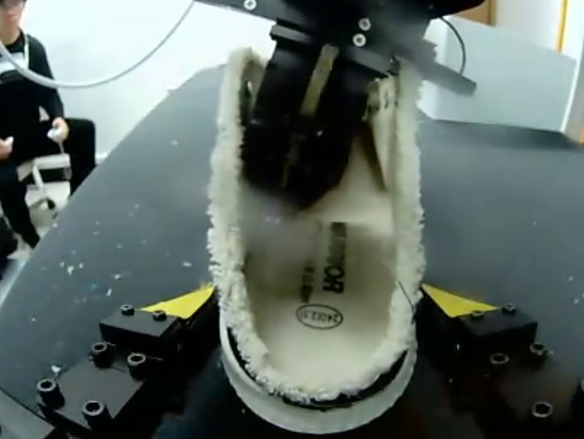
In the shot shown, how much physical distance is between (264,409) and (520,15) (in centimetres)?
203.3

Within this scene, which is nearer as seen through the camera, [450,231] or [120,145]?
[450,231]

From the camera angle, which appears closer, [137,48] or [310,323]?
[310,323]

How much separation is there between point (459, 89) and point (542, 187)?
201mm

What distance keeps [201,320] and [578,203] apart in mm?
328

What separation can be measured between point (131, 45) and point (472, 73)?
1.654m

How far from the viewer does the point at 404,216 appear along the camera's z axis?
10.0 centimetres

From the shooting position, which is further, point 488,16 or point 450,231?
point 488,16

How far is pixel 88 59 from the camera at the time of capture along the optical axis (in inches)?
51.31

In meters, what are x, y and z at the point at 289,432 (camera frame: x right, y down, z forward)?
(-0.003, 0.079, 0.094)

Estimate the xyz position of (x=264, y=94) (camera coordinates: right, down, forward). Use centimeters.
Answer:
(-1.3, -5.3, 12.4)

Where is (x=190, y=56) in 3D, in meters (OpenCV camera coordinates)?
(-0.551, -0.826, 1.377)

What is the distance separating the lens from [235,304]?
3.56 inches

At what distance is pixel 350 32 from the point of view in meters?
0.103

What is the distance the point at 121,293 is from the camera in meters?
0.141

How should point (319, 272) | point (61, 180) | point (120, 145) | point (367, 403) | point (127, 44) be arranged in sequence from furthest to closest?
point (61, 180), point (127, 44), point (120, 145), point (319, 272), point (367, 403)

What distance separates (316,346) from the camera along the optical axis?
10.0cm

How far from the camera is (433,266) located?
0.523 feet

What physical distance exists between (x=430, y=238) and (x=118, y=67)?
1.800 meters

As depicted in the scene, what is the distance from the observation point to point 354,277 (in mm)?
127

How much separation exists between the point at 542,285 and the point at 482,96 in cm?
31.5

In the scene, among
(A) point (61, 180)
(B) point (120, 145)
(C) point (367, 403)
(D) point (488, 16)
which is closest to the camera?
(C) point (367, 403)

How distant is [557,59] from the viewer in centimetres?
29.3
